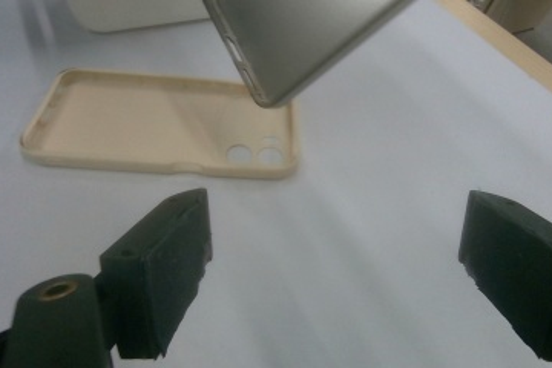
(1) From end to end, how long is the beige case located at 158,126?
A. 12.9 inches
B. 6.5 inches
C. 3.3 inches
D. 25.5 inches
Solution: B
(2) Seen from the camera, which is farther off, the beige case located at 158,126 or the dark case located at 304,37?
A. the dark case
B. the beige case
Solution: B
